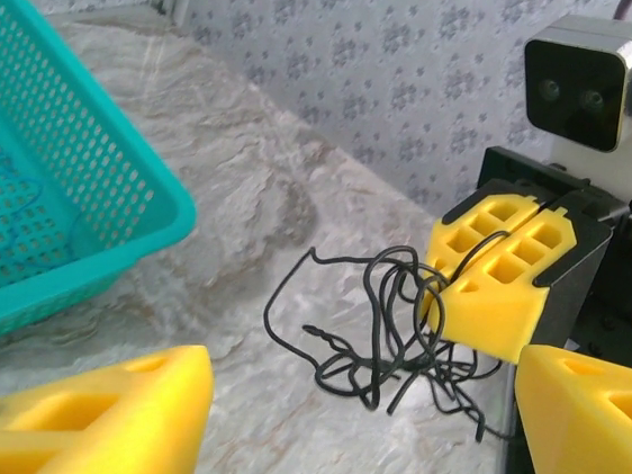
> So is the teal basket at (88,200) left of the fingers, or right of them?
left
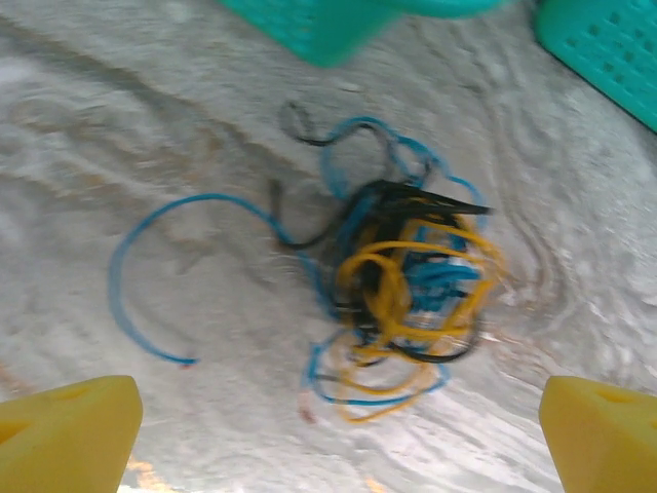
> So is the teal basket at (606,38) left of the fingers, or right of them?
right
